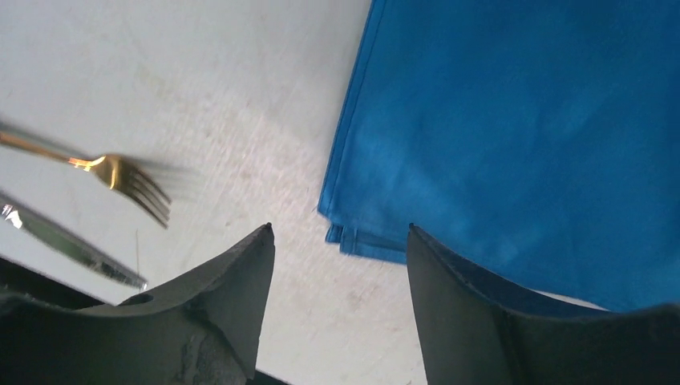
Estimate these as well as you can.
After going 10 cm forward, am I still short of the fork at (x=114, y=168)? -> no
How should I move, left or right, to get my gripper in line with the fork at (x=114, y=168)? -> left
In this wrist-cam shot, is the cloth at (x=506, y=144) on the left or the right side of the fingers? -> right
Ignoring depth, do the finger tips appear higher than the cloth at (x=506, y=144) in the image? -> no
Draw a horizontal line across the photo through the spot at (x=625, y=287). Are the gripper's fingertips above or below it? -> above
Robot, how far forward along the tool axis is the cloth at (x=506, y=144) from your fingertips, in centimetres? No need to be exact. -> 5 cm
